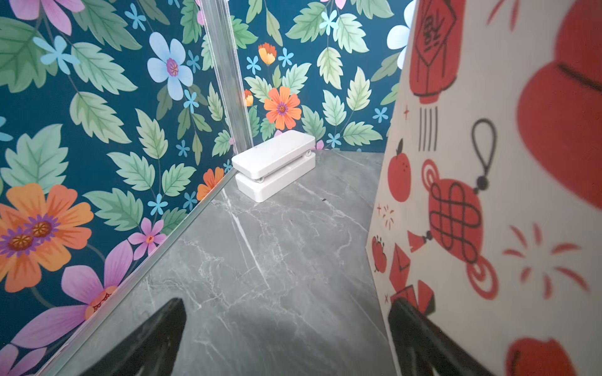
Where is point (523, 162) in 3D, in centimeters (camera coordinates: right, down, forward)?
(7.3, -0.8, 6.5)

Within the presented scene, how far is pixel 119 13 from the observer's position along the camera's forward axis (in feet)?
0.850

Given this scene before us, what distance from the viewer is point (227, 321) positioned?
0.623 feet

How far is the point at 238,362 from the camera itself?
165mm

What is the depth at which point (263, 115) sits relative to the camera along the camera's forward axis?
0.482 meters

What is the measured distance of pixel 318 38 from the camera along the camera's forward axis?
37.4cm

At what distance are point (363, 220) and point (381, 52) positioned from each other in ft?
0.918

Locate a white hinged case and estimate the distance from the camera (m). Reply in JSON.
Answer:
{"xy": [273, 164], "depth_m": 0.313}

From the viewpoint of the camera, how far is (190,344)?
17.8 cm

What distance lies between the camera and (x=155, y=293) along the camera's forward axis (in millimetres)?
219

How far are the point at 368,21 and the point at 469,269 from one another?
39.1cm

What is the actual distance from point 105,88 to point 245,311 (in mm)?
291

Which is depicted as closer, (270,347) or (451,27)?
(451,27)

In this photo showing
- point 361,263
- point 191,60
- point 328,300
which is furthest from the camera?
point 191,60

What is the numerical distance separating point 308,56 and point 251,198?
0.272 metres

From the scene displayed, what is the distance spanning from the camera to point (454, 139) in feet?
0.311

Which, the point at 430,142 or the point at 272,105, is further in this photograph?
the point at 272,105

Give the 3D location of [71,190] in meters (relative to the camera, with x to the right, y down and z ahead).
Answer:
(-0.237, -0.001, 0.228)
